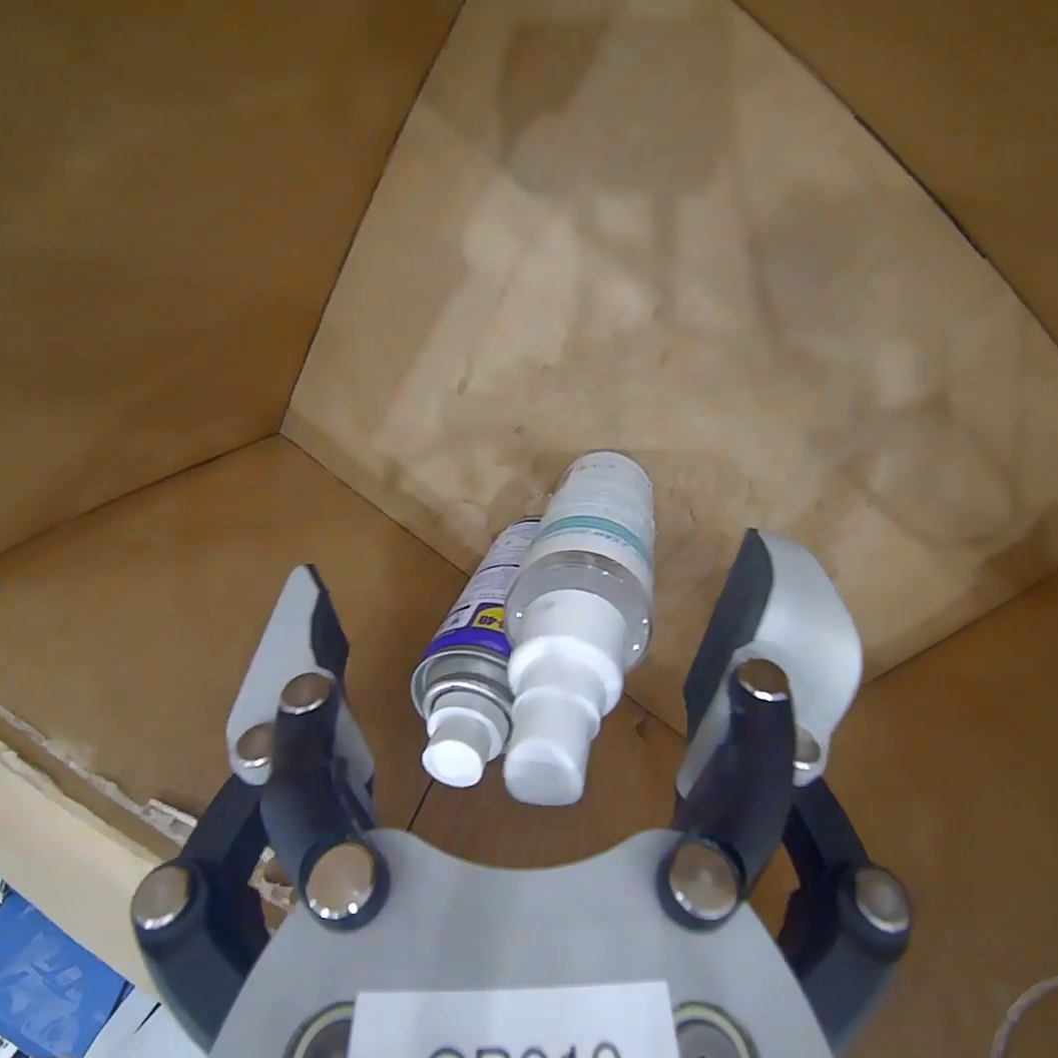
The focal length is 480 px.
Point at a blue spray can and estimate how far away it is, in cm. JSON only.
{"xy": [474, 626], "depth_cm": 15.6}
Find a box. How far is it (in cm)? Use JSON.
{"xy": [170, 302], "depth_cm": 12.7}
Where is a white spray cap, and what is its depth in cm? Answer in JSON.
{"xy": [568, 665], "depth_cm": 10.6}
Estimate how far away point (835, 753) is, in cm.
21.6
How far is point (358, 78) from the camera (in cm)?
13.0
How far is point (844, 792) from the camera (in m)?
0.20
